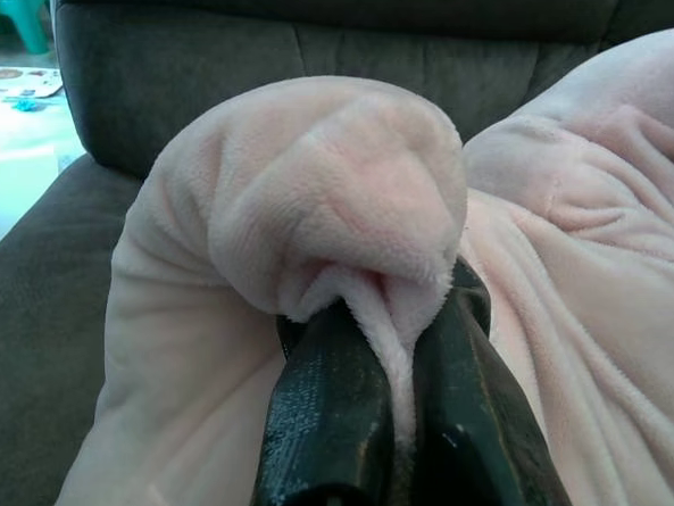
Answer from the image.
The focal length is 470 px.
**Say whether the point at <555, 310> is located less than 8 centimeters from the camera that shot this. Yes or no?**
No

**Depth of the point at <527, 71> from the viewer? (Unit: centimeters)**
60.7 centimeters.

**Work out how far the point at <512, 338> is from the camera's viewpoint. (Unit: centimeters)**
10.3 centimeters or so.

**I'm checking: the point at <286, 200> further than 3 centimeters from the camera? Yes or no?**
Yes

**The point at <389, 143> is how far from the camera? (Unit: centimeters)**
Estimated at 7.1 centimeters.

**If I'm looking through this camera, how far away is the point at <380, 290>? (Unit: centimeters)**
The camera is 6.7 centimeters from the point at <380, 290>.

